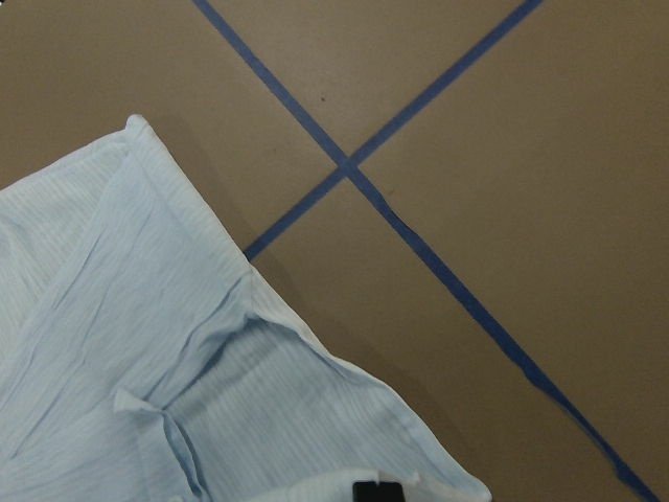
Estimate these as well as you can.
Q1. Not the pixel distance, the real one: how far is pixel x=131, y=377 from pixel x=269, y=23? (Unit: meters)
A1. roughly 0.306 meters

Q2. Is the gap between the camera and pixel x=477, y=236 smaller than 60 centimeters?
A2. yes

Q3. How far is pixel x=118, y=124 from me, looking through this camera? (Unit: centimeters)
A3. roughly 42.7 centimeters

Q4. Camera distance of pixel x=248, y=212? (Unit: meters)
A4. roughly 0.372 meters

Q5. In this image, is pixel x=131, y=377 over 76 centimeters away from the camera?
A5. no

